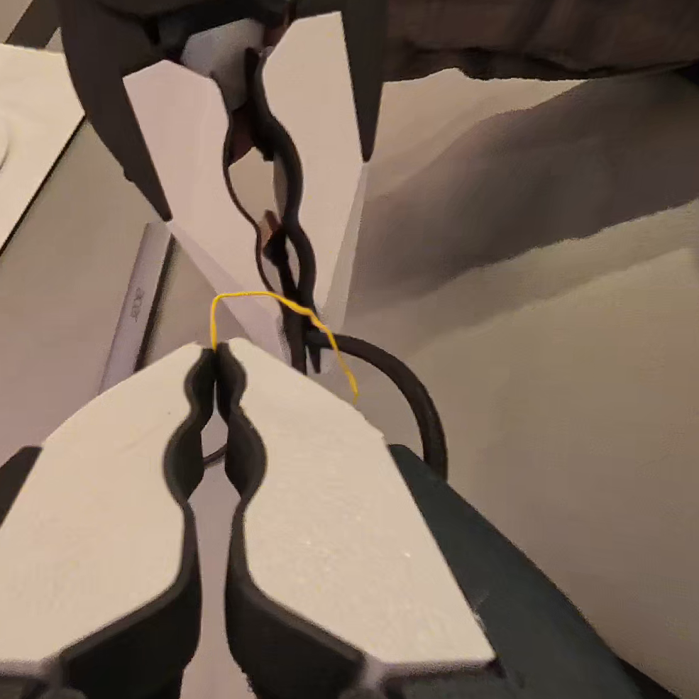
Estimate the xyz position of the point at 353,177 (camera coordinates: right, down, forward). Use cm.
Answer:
(-0.2, -4.9, 17.6)

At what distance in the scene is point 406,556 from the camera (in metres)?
0.08

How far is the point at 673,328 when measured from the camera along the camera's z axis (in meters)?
0.33

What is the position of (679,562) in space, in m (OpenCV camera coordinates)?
(0.136, 0.095, 0.282)

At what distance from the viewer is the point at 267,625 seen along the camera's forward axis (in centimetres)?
6.5

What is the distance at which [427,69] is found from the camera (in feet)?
1.03

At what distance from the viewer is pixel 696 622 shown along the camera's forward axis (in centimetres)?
27.2

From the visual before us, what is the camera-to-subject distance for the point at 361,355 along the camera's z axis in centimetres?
16.2

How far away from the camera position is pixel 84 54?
0.501 feet

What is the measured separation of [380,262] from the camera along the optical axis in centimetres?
35.2

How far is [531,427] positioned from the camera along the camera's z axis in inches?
12.14
